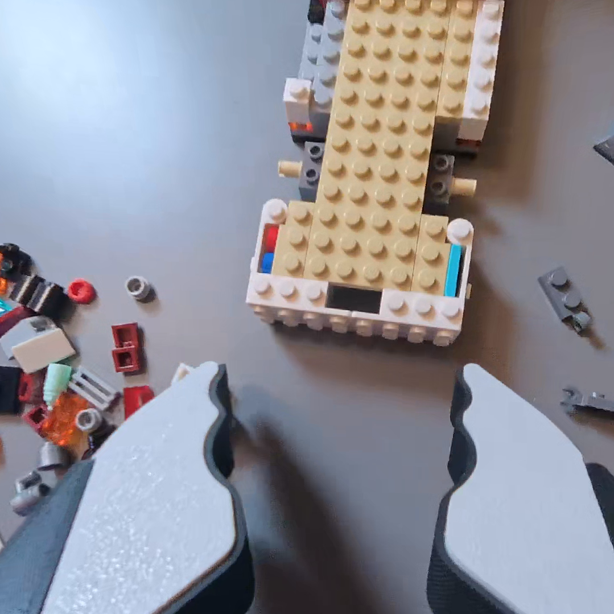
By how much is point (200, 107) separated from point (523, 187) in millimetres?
119

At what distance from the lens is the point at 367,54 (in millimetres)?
162

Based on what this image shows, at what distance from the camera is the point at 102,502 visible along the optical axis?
7.8 cm

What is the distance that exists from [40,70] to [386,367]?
0.173 meters

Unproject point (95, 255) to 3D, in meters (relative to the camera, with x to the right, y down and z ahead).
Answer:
(-0.074, -0.015, 0.177)

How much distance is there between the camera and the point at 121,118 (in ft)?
0.633

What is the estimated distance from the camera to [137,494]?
0.079m

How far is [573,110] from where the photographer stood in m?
0.167

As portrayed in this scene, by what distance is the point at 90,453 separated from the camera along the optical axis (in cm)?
15.3

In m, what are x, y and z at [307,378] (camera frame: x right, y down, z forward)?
(0.001, 0.026, 0.152)

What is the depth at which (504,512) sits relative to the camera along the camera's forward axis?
0.233ft

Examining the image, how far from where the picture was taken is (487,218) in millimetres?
160
